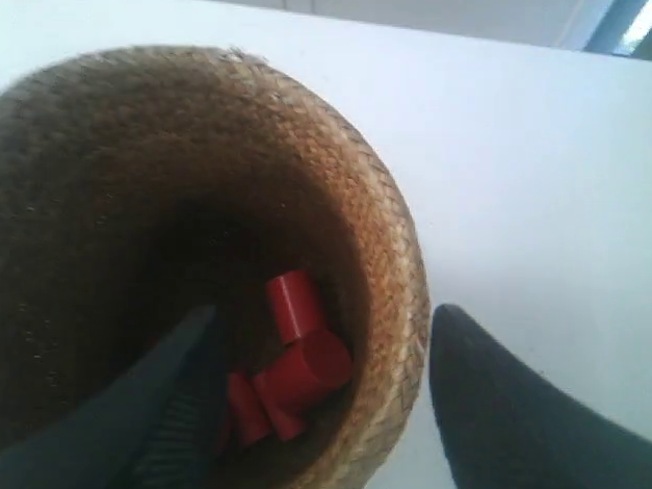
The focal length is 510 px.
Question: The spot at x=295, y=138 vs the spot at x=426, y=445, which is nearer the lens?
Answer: the spot at x=295, y=138

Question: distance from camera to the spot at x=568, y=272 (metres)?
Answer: 0.48 metres

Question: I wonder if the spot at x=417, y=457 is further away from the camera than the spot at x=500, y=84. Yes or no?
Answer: no

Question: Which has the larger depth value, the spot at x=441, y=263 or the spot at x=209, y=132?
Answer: the spot at x=441, y=263

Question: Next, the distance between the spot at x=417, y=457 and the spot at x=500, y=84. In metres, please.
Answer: 0.39 metres

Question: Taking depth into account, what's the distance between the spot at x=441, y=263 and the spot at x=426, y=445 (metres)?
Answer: 0.16 metres

